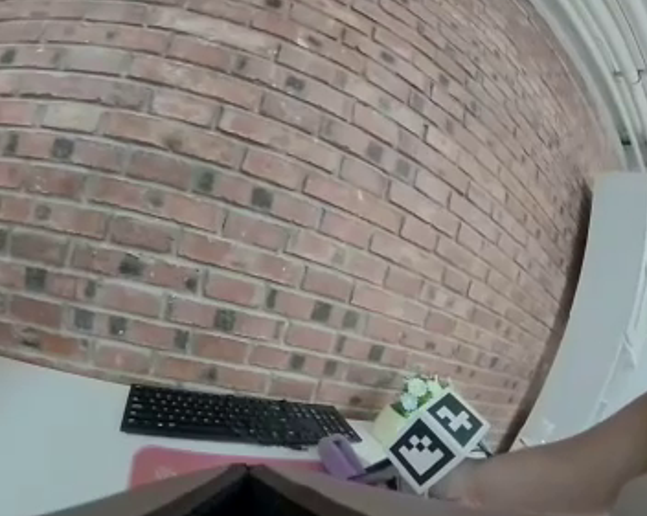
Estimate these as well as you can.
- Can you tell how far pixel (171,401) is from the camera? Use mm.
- Roughly 369 millimeters.
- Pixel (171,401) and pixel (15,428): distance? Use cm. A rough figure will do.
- Roughly 25 centimeters.
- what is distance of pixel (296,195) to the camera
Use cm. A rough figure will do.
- Roughly 54 centimeters.
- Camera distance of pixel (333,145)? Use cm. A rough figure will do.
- Roughly 57 centimeters.
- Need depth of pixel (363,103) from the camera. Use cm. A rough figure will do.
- Roughly 60 centimeters.
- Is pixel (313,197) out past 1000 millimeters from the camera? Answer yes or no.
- No.
